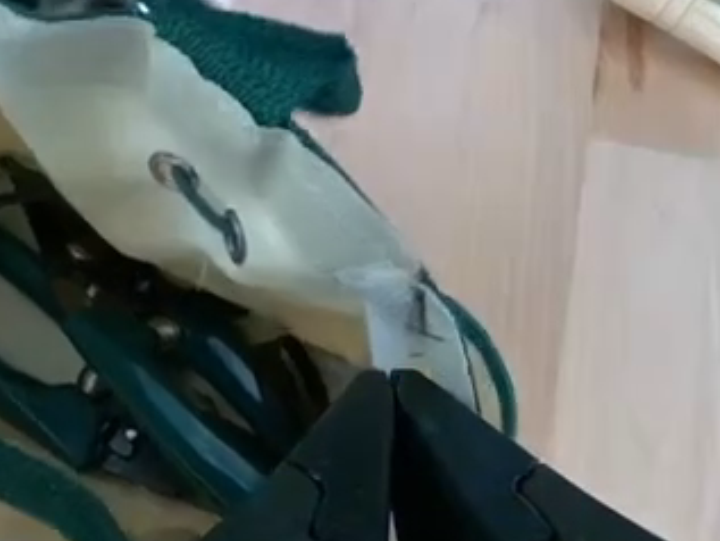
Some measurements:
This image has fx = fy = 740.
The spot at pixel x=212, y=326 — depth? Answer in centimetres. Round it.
The spot at pixel x=212, y=326 lies at roughly 19 centimetres from the camera.

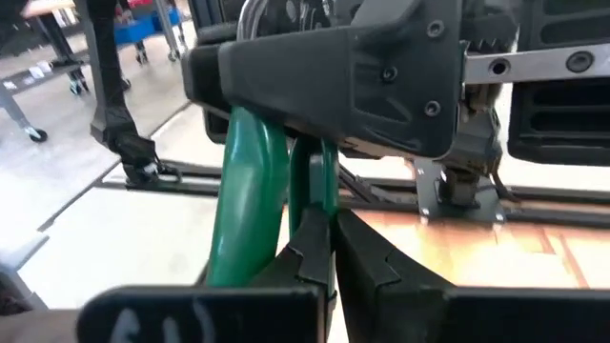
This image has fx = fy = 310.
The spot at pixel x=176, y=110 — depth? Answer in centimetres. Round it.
The spot at pixel x=176, y=110 lies at roughly 311 centimetres from the camera.

